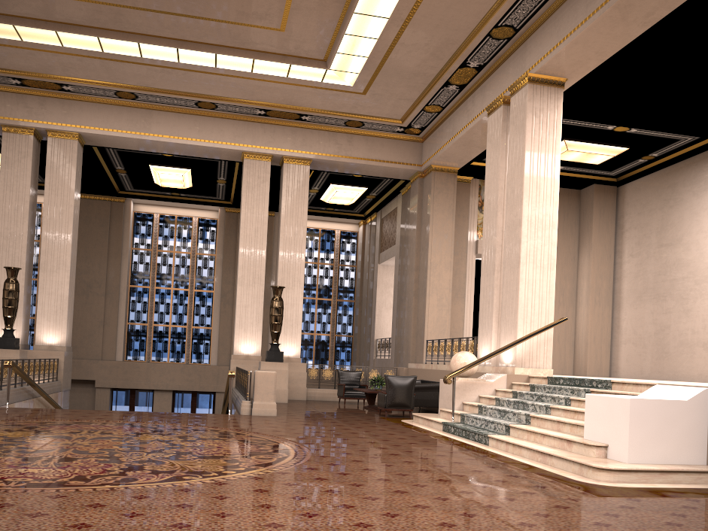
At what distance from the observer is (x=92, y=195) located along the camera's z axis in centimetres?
2313

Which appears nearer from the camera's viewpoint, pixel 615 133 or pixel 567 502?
pixel 567 502

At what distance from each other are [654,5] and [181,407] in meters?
18.7

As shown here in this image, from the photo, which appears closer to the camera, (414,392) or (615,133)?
(414,392)

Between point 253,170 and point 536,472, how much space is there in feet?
41.9

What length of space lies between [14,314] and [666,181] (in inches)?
629

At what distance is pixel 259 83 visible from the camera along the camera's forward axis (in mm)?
15795

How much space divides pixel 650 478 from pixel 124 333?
19.9 metres

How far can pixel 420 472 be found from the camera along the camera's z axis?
246 inches

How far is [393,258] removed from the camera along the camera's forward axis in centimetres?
2159

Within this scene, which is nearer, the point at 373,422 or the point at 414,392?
the point at 373,422

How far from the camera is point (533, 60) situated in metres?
12.4

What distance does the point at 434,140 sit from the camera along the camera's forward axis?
57.8 ft

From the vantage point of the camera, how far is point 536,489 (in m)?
5.66

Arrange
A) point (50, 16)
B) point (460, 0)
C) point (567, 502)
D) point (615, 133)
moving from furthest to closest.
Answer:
point (615, 133) → point (50, 16) → point (460, 0) → point (567, 502)

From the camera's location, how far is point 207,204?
23.8 meters

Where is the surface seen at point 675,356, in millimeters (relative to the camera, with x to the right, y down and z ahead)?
(7790, 2196, 15991)

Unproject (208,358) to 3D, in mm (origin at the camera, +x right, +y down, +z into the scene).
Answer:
(-5287, 3371, 23862)

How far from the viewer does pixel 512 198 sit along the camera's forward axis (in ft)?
41.1

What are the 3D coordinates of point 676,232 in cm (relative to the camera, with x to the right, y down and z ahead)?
(791, -78, 1653)

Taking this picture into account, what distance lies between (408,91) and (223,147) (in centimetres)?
496

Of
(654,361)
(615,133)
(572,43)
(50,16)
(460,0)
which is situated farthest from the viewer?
(654,361)

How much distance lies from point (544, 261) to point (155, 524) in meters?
9.52
